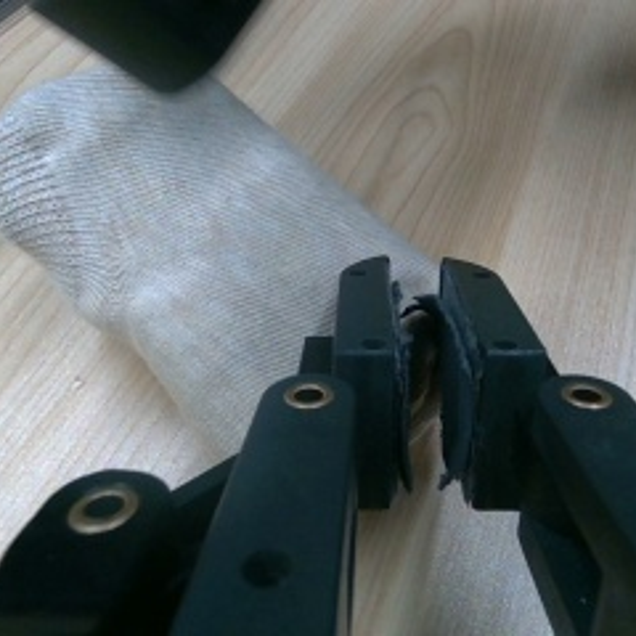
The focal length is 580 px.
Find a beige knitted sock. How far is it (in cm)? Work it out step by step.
Pixel: (192, 231)
Edge pixels: (96, 323), (282, 137)
Size in the image = √((282 - 96)² + (323 - 137)²) = 263 px
Real size ≈ 4.7 cm
Distance = focal length × real size / size in the image = 580 × 4.7 / 263 = 10.4 cm
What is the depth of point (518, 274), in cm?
14.2
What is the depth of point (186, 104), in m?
0.099
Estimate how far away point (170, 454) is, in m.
0.116
